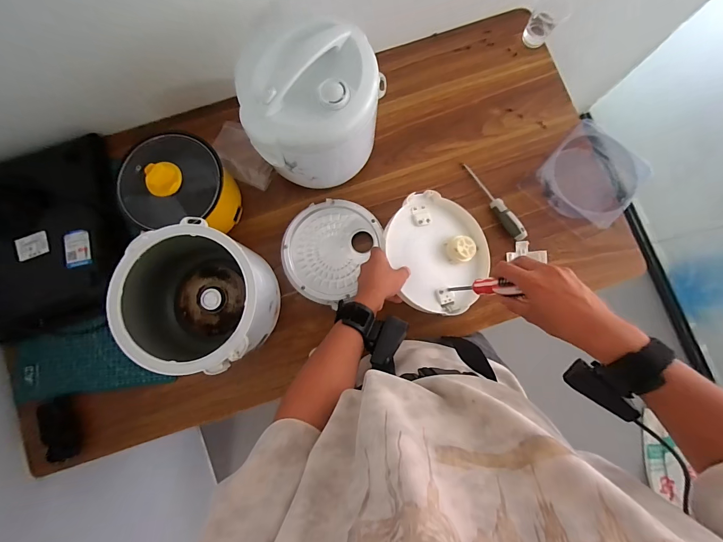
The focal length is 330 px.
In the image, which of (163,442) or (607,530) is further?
(163,442)

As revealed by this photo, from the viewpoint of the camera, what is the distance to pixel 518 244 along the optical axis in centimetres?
64.7

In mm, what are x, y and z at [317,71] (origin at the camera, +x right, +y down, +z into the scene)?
(-61, -278, 462)

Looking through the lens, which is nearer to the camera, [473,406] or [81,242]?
[473,406]

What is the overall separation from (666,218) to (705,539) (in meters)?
1.414

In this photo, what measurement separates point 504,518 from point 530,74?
78.5 cm

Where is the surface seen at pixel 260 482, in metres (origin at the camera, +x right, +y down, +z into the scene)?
(-0.088, 0.182, 0.288)

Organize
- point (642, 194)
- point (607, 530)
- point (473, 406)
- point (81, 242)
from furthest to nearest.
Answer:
point (642, 194)
point (81, 242)
point (473, 406)
point (607, 530)

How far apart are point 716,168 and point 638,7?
59.0cm

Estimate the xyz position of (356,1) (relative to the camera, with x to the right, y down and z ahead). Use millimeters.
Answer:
(-11, -527, 651)

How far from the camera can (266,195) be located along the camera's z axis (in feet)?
2.142

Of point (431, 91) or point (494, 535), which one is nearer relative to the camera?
point (494, 535)

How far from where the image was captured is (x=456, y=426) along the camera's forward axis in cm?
29.7

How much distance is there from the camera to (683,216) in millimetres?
1225

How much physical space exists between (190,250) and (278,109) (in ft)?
0.951

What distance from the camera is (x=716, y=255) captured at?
1.154 metres

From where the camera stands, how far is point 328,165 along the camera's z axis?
0.577 meters

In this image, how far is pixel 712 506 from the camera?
0.278 m

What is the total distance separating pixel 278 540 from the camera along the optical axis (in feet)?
0.744

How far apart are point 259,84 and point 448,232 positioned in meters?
0.387

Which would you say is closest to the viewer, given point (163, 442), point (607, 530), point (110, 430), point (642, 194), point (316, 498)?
point (607, 530)

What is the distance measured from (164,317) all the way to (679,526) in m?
0.646

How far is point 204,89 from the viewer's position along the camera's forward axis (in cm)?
78.3
